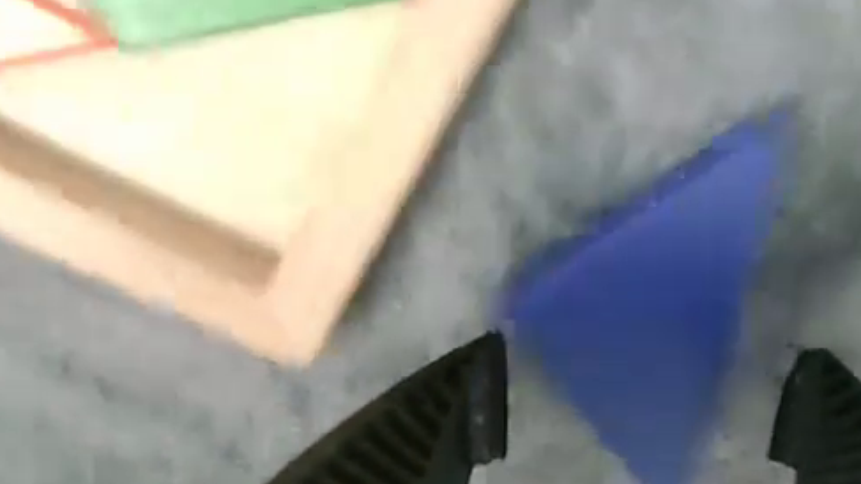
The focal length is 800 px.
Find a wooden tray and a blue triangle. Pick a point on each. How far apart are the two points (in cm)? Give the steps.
Wooden tray: pixel (227, 177), depth ~ 11.3 cm
Blue triangle: pixel (626, 313), depth ~ 11.4 cm
Difference in the image plane ~ 5.9 cm
Depth difference = 11.4 - 11.3 = 0.1 cm
Distance = sqrt(difference in the image plane**2 + depth difference**2) = sqrt(5.9**2 + 0.1**2) = 5.9 cm
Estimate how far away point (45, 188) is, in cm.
10.7
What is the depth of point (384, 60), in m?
0.104
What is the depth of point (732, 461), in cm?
13.4
